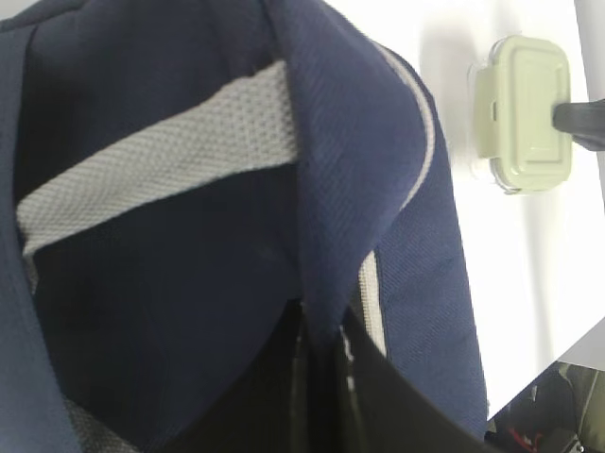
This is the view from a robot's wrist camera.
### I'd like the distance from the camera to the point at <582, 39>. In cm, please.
65.9 cm

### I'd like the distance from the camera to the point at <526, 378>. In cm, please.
54.7 cm

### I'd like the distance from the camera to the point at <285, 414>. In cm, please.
6.9 cm

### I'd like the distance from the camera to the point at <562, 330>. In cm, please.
60.0 cm

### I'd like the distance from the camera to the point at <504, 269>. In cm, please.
52.3 cm

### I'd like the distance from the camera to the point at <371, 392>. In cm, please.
7.6 cm

